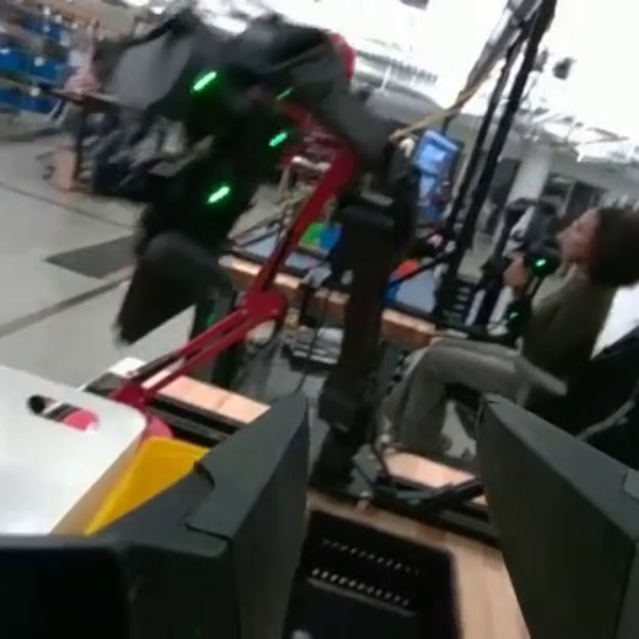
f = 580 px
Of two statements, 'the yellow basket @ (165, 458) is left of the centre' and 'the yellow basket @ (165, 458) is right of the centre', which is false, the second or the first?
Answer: The second.
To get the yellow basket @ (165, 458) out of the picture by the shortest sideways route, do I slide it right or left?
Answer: Left.
